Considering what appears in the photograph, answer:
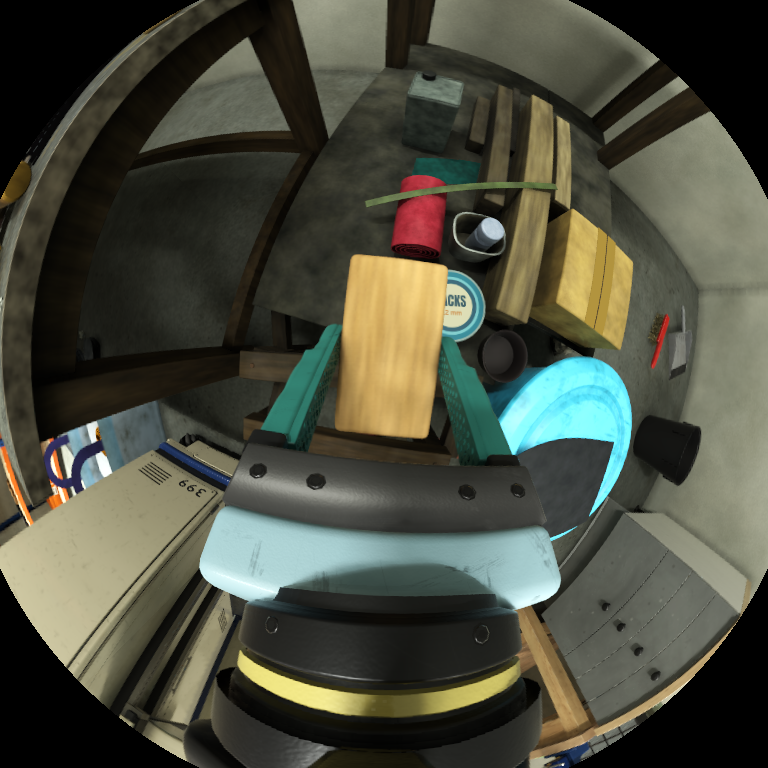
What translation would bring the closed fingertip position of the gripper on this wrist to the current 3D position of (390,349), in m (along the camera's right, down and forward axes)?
(0.000, 0.008, -0.018)

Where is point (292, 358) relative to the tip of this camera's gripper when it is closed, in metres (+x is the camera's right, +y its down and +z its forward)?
(-0.114, -0.003, 0.128)

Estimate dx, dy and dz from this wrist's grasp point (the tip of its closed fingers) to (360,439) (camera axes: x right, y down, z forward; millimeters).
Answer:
(-37, 106, 188)

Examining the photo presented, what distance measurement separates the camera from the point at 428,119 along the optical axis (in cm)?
24.1

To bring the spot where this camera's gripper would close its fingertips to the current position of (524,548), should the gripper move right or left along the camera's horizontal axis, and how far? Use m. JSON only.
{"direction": "right", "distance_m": 0.027}

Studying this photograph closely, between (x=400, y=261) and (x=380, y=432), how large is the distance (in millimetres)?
104

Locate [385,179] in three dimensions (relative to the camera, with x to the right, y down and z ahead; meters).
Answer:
(0.003, -0.343, 0.336)

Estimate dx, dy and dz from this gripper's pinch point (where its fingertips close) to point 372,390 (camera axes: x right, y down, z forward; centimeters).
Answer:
(-1.1, 3.2, -1.4)

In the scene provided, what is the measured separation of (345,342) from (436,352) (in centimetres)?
5.4

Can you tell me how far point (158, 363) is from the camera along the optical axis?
24.9 centimetres

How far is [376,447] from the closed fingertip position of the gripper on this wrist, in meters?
0.21

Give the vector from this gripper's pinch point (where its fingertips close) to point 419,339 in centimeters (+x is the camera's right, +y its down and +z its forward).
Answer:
(1.6, 0.2, -1.9)

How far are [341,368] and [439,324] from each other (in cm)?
6.3

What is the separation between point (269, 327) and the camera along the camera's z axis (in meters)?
0.61

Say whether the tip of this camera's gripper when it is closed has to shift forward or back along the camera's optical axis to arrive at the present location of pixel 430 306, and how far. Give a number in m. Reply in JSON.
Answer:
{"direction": "back", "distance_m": 0.022}

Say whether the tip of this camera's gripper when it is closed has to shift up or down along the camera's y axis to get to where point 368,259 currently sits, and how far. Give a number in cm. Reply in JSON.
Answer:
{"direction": "up", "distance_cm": 4.5}

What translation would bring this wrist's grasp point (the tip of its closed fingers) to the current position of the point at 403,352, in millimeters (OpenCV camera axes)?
(7, 10, -18)

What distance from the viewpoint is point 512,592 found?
3.5 centimetres

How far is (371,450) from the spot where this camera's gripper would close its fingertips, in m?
0.22

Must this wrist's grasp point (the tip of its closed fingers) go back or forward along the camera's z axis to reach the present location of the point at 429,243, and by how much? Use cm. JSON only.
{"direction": "forward", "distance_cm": 14.1}
